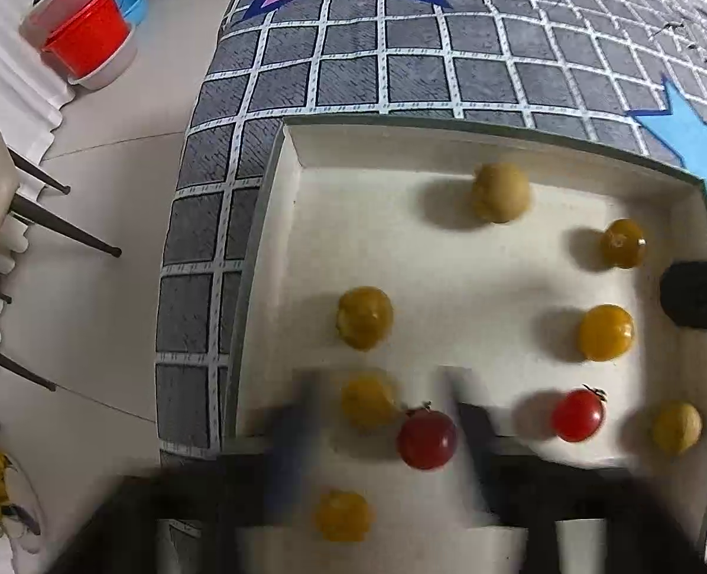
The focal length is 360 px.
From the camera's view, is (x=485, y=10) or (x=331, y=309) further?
(x=485, y=10)

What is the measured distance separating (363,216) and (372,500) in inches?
4.80

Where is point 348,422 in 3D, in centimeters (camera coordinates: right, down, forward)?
(-0.3, 5.4, 13.9)

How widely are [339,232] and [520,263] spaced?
81 mm

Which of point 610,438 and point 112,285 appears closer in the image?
point 610,438

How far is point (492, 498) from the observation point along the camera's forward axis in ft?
0.20

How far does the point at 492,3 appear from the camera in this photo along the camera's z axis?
19.2cm

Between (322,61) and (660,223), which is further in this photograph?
(322,61)

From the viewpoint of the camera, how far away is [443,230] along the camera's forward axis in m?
0.15

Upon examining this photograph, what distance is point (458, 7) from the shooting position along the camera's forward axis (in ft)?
0.63

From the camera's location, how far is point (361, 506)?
0.12 m

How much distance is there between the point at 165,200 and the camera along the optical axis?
82.7 cm

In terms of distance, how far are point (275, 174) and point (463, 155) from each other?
80 millimetres

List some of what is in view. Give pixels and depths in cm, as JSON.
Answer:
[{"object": "yellow tomato", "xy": [369, 400], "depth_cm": 12.5}, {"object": "shallow white tray", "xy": [407, 246], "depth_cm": 15.5}, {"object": "red tomato", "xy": [428, 438], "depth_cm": 11.7}]

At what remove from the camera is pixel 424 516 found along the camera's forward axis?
126 mm

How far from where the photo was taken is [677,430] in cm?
10.1

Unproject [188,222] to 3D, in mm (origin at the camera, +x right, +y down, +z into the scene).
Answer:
(-84, -32, 171)

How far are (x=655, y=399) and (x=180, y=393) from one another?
22.6 centimetres
